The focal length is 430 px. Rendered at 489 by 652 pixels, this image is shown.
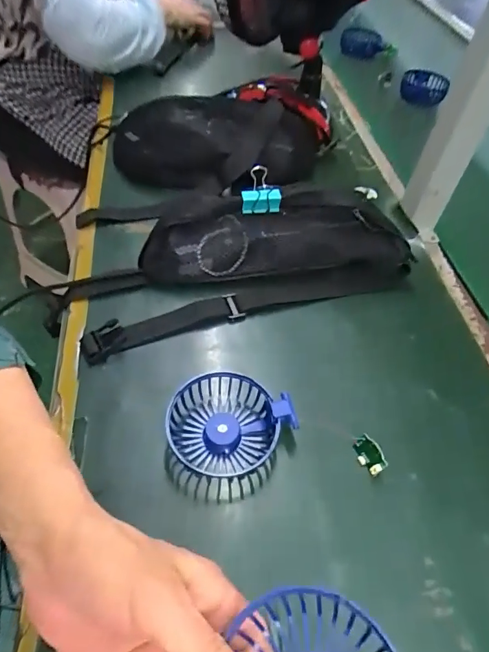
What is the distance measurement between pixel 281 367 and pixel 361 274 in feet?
0.48

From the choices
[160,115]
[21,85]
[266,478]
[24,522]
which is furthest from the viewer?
[21,85]

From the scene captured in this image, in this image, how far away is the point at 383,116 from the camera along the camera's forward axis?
883mm

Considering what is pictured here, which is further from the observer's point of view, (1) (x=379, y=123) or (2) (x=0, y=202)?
(2) (x=0, y=202)

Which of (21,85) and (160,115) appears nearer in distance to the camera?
(160,115)

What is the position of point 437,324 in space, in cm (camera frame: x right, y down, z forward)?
(19.9, -0.2, 44.7)

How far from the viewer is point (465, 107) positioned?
426mm

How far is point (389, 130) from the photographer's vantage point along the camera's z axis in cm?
85.1

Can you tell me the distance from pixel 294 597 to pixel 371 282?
0.33m

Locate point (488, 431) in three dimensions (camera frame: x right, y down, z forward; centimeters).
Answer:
(21.6, 9.3, 38.4)

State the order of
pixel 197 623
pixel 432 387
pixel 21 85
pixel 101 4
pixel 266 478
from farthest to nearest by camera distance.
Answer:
pixel 21 85
pixel 101 4
pixel 432 387
pixel 266 478
pixel 197 623

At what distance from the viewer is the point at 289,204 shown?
45.7 centimetres

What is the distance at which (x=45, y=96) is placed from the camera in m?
0.87

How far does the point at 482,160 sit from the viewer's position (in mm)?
564

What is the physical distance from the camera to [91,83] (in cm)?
82.5

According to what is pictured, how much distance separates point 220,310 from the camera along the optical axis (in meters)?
0.45

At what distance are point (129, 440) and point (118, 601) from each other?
17.6cm

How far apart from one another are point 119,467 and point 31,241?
3.689 feet

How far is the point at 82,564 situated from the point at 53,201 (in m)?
0.99

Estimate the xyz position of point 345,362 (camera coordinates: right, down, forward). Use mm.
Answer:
(95, 34, 409)

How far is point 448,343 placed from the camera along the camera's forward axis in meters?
0.44

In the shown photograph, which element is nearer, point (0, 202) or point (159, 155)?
point (159, 155)

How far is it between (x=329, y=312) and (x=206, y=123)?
0.30 meters
